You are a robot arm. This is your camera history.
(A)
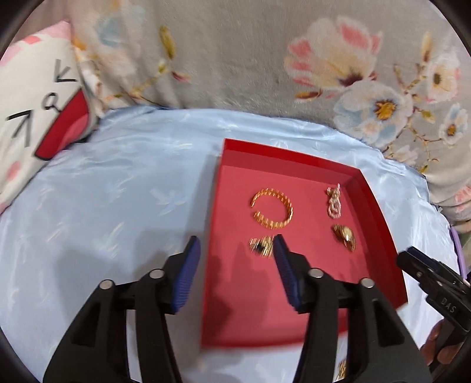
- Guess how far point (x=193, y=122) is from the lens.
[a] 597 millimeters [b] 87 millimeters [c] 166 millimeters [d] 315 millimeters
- [d] 315 millimeters
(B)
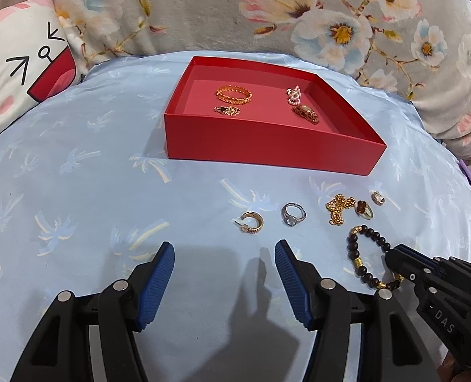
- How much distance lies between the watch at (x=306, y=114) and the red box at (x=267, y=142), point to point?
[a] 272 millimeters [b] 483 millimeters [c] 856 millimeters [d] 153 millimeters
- [d] 153 millimeters
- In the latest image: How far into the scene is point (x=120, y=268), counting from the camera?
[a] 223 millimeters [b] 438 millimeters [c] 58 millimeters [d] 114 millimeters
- [d] 114 millimeters
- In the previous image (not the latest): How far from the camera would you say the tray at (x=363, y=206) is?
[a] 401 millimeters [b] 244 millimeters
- [b] 244 millimeters
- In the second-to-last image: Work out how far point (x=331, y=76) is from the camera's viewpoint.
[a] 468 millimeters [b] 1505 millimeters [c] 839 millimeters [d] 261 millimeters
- [d] 261 millimeters
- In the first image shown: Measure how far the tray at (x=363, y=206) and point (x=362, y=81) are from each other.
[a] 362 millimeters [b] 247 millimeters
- [b] 247 millimeters
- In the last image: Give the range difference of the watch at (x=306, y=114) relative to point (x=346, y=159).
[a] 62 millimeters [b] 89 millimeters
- [b] 89 millimeters
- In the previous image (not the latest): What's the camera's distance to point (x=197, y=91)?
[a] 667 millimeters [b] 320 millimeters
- [b] 320 millimeters
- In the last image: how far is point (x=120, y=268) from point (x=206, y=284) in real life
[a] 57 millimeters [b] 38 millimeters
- [a] 57 millimeters
